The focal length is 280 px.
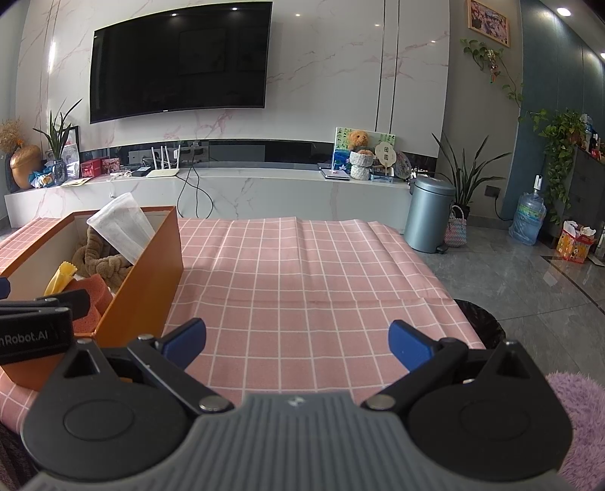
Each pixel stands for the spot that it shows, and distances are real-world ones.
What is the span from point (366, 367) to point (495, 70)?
2.258m

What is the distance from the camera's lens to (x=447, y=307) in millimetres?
410

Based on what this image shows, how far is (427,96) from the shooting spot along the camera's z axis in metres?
1.500

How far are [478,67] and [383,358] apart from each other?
84.76 inches

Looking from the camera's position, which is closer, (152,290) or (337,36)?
(152,290)

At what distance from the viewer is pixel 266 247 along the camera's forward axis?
21.67 inches

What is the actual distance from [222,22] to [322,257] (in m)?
1.532

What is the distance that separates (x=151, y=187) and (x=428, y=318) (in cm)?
158.8

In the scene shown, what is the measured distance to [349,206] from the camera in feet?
5.229

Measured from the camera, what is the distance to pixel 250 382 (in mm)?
279

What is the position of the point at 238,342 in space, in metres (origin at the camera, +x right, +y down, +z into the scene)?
(-0.075, 0.105, 0.330)

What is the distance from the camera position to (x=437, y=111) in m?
1.549

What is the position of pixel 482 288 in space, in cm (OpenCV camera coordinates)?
(92.0, 16.2, 120.3)

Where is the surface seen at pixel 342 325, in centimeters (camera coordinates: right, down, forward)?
(5.8, 9.3, 36.8)

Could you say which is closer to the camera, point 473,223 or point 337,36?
point 337,36

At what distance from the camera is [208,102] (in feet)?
4.575

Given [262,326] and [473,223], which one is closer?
[262,326]

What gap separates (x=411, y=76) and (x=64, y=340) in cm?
196.6

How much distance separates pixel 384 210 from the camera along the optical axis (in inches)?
63.40

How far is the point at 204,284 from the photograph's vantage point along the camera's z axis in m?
0.427

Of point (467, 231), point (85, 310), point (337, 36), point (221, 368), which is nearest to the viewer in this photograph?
point (85, 310)

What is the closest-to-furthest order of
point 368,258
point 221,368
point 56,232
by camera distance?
point 221,368
point 56,232
point 368,258

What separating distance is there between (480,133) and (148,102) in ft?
7.361
